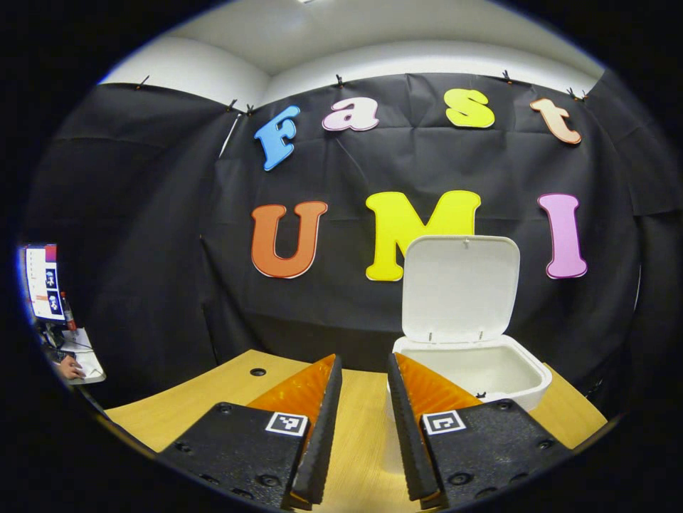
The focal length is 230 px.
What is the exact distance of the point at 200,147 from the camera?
0.760 metres

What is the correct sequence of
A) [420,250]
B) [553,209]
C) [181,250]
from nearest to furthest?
[420,250] → [553,209] → [181,250]

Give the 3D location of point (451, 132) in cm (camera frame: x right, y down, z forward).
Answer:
(35.4, -48.2, 59.4)

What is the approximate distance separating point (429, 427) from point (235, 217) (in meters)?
0.910

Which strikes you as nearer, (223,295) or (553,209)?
(553,209)

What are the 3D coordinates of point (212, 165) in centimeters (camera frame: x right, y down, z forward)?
(-59.4, -45.9, 83.2)

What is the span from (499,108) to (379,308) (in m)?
0.945

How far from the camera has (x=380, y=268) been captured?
63.4 centimetres

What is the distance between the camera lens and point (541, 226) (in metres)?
0.470

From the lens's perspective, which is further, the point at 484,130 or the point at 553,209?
the point at 484,130

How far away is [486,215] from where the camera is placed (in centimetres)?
54.6

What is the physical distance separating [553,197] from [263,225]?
38.72 inches

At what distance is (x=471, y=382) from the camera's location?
290 millimetres

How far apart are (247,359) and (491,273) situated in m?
0.777

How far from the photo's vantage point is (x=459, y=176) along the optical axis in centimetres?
58.2

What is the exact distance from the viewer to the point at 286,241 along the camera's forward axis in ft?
2.457

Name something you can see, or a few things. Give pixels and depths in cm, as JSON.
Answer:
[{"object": "lid", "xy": [458, 285], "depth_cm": 30.1}, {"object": "bin", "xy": [484, 371], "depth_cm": 28.1}]

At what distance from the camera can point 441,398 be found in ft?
0.244
